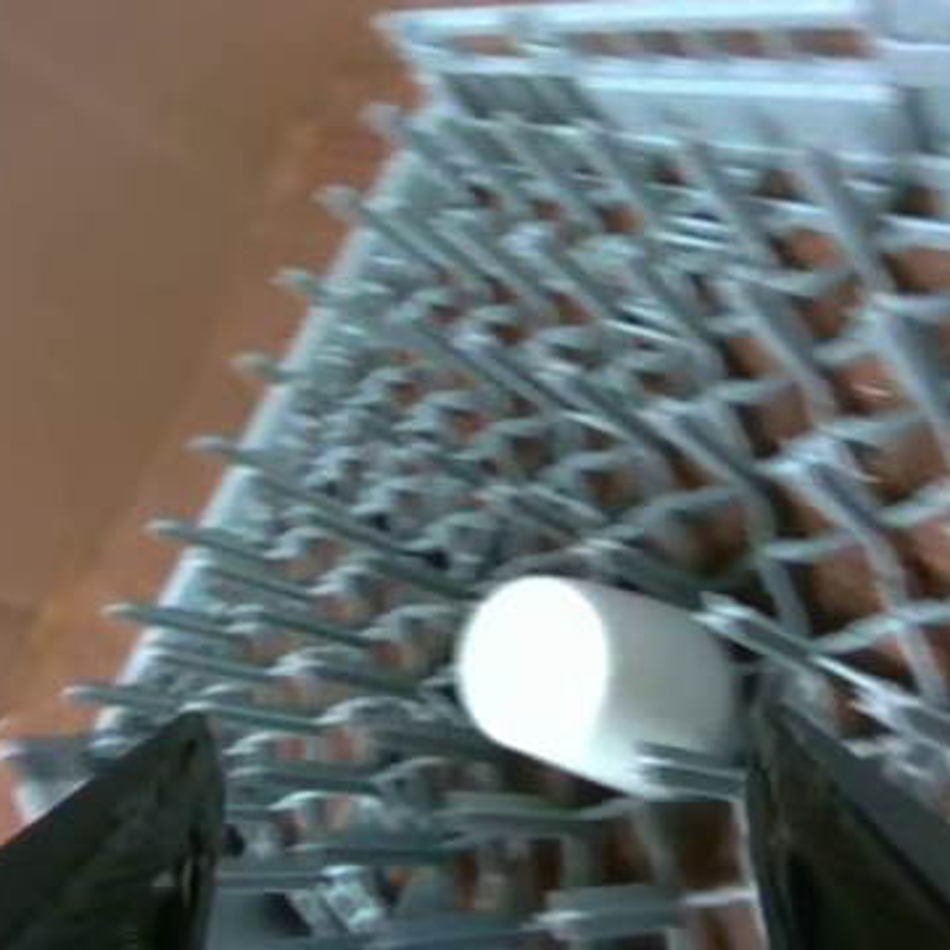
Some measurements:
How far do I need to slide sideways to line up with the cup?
3.7 centimetres to the right

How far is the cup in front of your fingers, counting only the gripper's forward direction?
14.9 centimetres

